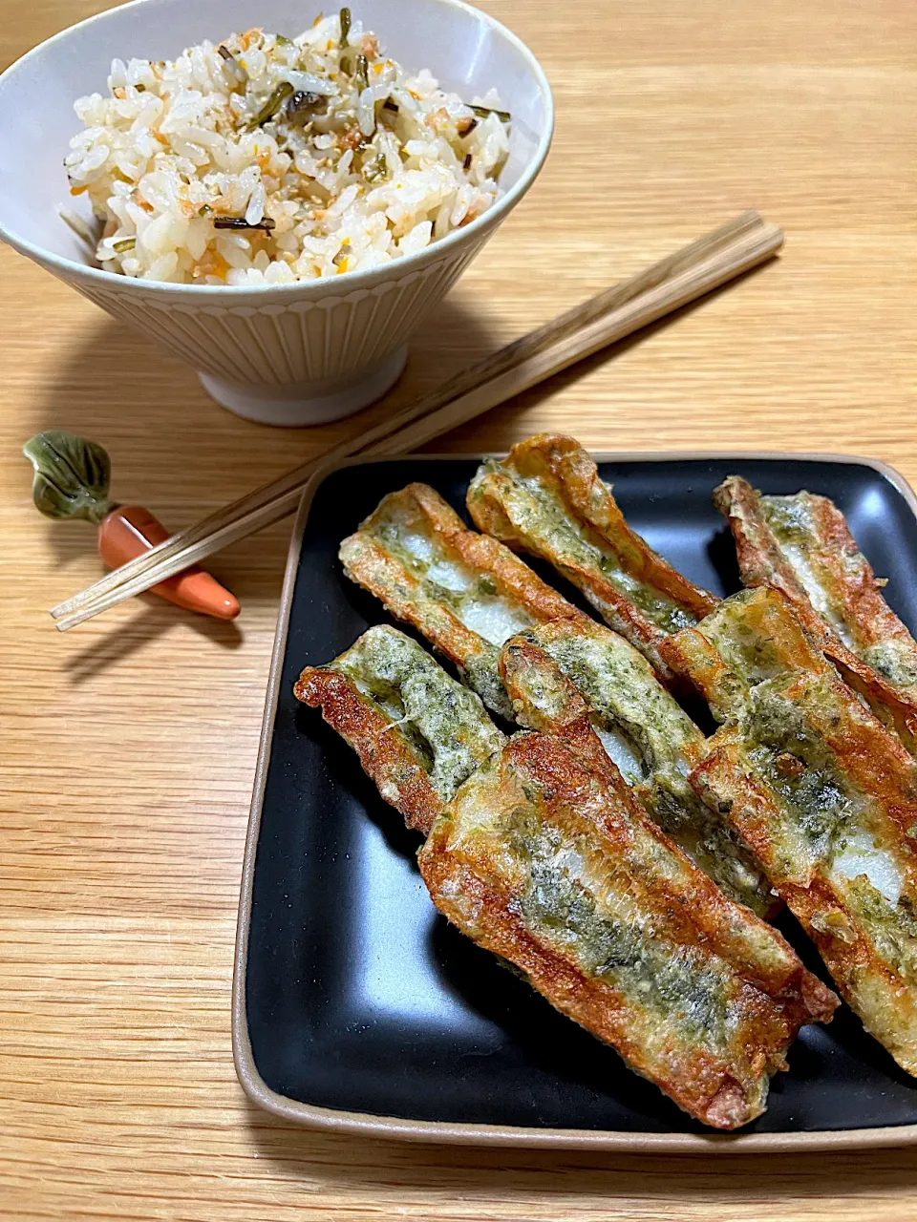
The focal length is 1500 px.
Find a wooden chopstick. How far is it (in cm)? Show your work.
Position in the image: (458, 398)
Endpoints: (56, 619), (776, 227)
Size in pixels = sqrt((776 - 56)^2 + (619 - 227)^2) = 820 px
True size ≈ 19.5 cm
Distance from the camera = focal length * true size / size in pixels = 1500 * 19.5 / 820 = 35.7 cm
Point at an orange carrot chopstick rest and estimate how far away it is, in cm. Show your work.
Position in the image: (117, 524)
Endpoints: (27, 441), (235, 618)
Size in pixels = sqrt((235 - 27)^2 + (618 - 441)^2) = 273 px
True size ≈ 5.9 cm
Distance from the camera = focal length * true size / size in pixels = 1500 * 5.9 / 273 = 32.4 cm
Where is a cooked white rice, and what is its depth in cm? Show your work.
Position in the image: (280, 160)
Endpoints: (68, 171), (504, 145)
Size in pixels = sqrt((504 - 68)^2 + (171 - 145)^2) = 437 px
True size ≈ 9.3 cm
Distance from the camera = focal length * true size / size in pixels = 1500 * 9.3 / 437 = 31.9 cm
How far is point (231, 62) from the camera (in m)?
0.324
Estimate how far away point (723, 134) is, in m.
0.448
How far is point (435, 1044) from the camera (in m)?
0.255
